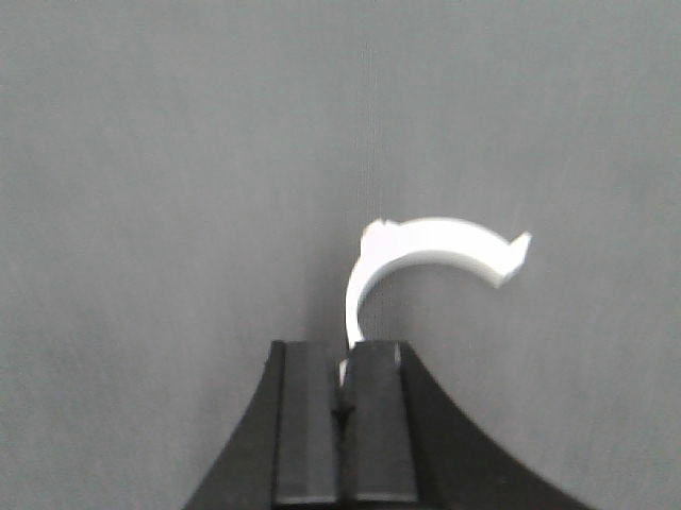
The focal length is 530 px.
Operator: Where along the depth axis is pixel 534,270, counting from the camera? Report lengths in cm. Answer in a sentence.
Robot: Seen from the camera, pixel 534,270 lies at a depth of 34.4 cm.
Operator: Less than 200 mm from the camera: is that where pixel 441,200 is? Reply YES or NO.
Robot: NO
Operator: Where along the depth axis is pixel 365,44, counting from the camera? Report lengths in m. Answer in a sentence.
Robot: Pixel 365,44 sits 0.436 m from the camera.
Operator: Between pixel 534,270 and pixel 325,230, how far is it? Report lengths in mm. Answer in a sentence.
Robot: As the crow flies, pixel 325,230 to pixel 534,270 is 141 mm.
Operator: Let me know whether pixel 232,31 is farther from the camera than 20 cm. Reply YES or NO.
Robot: YES
